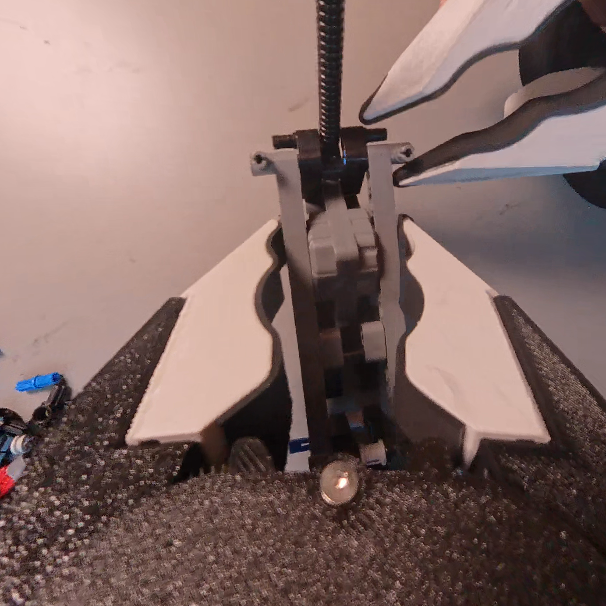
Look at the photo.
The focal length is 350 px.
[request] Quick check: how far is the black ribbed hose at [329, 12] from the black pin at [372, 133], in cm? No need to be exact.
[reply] 4
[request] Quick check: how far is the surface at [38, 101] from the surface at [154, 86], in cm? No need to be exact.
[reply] 5
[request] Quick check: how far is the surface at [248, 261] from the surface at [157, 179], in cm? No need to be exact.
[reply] 9
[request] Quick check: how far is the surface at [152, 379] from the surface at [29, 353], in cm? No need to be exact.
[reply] 13
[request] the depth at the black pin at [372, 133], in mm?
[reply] 115
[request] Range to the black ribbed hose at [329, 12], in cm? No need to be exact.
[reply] 8
